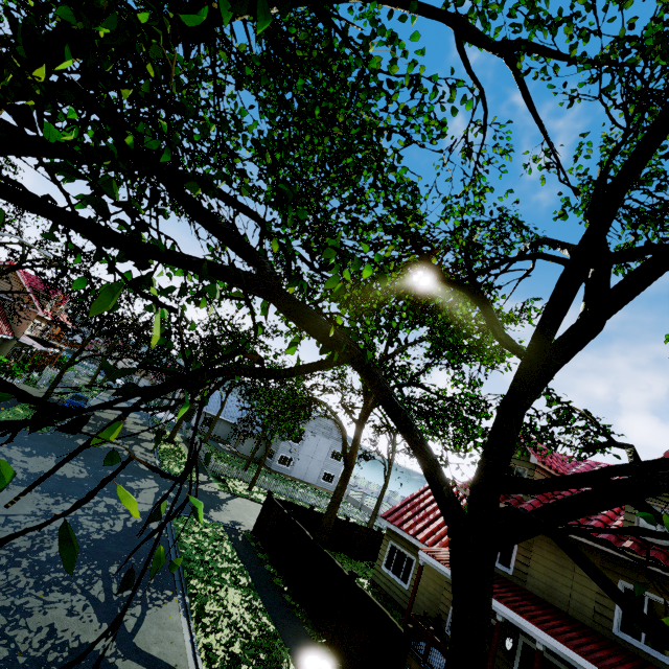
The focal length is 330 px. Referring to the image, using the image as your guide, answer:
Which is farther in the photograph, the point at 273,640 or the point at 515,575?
the point at 515,575

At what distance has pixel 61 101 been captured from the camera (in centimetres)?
364

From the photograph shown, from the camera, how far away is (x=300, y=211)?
347 cm

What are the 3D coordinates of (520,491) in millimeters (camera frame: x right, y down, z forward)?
(2754, 2335, 4965)

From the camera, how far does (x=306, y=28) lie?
10977 millimetres

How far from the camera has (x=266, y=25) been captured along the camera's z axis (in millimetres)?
1897

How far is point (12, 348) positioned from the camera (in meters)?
32.2

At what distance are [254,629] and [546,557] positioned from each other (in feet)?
32.6

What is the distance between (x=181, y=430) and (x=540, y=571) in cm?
4433

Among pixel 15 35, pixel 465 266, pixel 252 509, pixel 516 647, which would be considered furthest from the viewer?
pixel 252 509

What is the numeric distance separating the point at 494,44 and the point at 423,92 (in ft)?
8.87

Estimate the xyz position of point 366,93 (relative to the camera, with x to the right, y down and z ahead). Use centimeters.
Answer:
(68, -514, 714)

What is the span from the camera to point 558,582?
36.0 feet

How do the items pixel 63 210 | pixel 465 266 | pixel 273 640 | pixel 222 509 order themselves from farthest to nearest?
pixel 222 509 > pixel 273 640 > pixel 465 266 > pixel 63 210

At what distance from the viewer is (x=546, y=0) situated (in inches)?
337

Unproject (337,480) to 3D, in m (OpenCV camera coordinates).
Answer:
(0.36, 19.97, 45.81)

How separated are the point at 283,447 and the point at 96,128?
139 ft

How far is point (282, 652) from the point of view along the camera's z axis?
31.7 ft

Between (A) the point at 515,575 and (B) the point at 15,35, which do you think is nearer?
(B) the point at 15,35

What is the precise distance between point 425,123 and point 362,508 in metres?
43.2

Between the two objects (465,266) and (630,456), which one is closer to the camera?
(630,456)

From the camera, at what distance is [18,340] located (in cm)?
3244

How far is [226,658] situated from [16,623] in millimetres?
4807
